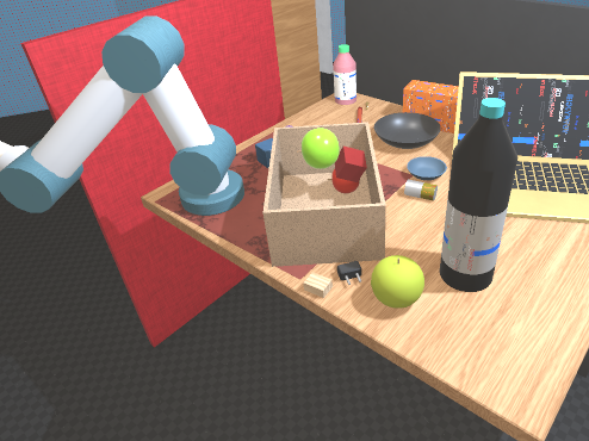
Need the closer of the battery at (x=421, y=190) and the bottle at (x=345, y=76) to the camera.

battery

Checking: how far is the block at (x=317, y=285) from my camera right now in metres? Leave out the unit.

0.783

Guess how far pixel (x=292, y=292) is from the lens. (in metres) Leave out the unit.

0.814

